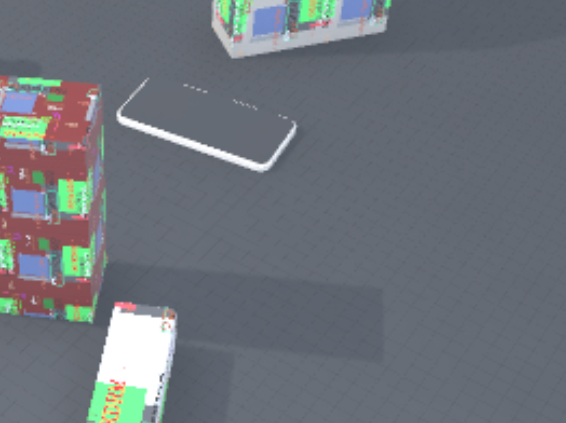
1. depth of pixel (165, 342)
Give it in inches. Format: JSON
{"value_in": 30.4}
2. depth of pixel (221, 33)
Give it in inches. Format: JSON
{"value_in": 43.3}
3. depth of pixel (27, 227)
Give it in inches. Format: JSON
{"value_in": 30.1}
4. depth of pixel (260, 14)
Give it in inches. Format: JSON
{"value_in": 41.8}
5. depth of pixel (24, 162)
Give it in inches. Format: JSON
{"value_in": 28.6}
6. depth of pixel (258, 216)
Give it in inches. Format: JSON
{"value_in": 36.6}
